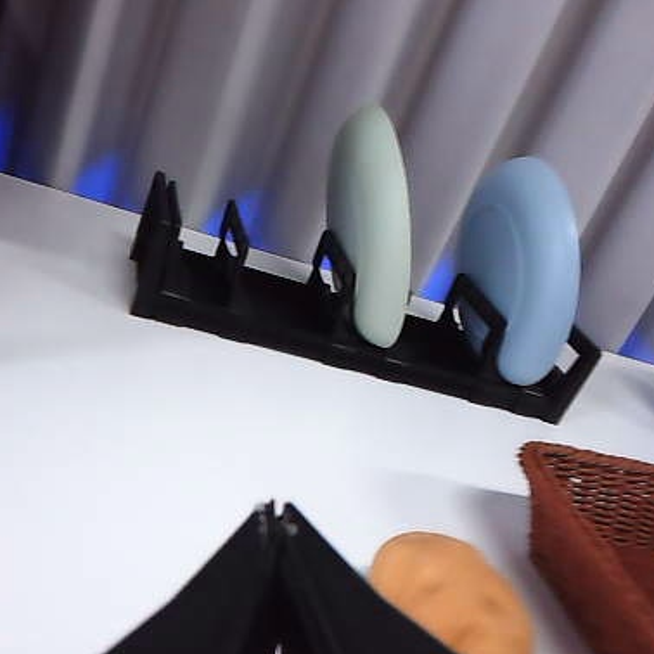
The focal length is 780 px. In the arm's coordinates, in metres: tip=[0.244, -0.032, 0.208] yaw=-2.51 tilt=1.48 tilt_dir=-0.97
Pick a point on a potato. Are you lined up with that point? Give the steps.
Potato: pixel (455, 597)
Spot straight below the gripper: below the image
Error right in the image ~ 0.136 m
Error up in the image ~ 0.171 m
Image right, in the arm's axes = (cos(yaw), sin(yaw)) = (cos(-2.51), sin(-2.51)) = (-0.807, -0.590)
Image up, in the arm's axes = (-sin(yaw), cos(yaw)) = (0.590, -0.807)
Move = error right * image right + error up * image up = 0.136 * (-0.807, -0.590) + 0.171 * (0.590, -0.807) = (-0.009, -0.218) m
New position = tip + move = (0.244, -0.032) + (-0.009, -0.218) = (0.235, -0.250) m
Distance to move = sqrt((-0.009)**2 + (-0.218)**2) = 0.218 m
Lined up (within 0.02 m)? 0.218 >= 0.02, so no
